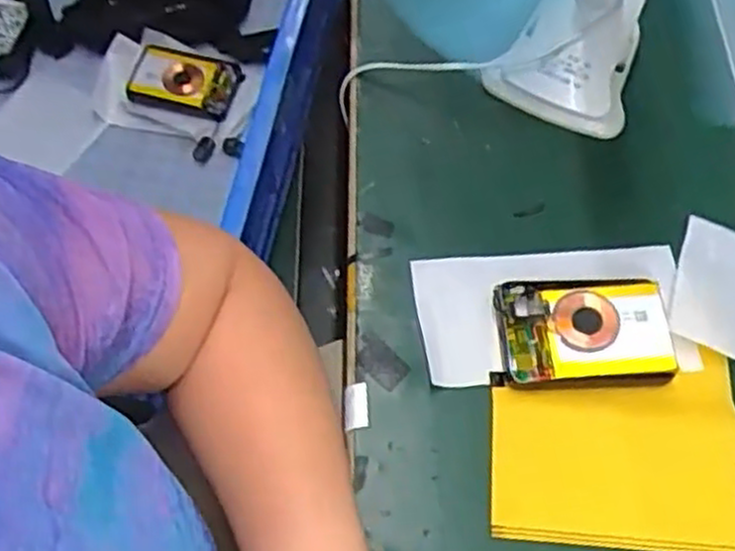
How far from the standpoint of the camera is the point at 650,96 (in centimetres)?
62.1

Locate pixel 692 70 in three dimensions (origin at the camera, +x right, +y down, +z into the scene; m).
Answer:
(0.243, -0.153, 0.587)

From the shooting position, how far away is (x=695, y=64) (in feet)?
1.914

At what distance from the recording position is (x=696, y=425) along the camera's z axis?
0.479m

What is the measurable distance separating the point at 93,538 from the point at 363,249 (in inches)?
11.19

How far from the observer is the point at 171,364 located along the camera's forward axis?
41.8 cm

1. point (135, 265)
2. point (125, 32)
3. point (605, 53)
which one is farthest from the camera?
point (125, 32)

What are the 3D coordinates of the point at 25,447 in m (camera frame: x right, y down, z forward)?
(-0.119, 0.060, 0.274)

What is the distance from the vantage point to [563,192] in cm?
56.3

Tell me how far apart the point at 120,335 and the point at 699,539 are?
1.123ft

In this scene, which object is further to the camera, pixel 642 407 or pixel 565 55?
pixel 565 55

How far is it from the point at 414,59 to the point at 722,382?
30.7 centimetres

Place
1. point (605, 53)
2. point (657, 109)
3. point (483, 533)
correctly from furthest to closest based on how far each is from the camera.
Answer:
1. point (657, 109)
2. point (605, 53)
3. point (483, 533)

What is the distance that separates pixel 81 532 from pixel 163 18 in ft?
2.223

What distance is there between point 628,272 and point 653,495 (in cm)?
14.3

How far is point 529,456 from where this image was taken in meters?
0.469

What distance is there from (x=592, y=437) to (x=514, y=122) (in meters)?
0.238

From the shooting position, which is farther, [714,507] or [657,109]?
[657,109]

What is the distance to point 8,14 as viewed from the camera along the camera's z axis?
83.2cm

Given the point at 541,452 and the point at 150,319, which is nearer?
the point at 150,319

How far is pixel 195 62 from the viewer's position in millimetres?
826

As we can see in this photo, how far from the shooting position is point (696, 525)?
456 millimetres

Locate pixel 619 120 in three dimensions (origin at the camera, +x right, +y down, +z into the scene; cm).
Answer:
(19.0, -11.7, 59.3)
